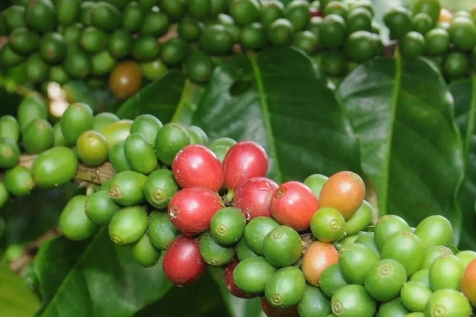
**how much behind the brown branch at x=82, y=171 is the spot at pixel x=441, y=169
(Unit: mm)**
57 mm

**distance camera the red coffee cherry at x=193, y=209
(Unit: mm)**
258 mm

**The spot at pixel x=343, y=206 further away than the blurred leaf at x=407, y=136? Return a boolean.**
false

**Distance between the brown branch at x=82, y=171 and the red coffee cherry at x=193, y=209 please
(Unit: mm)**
62 mm

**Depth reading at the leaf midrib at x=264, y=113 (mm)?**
374 mm

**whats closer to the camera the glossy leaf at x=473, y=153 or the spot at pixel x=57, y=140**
the spot at pixel x=57, y=140

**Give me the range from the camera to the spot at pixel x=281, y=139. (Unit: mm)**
366 mm

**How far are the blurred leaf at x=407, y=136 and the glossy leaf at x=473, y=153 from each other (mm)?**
31 mm

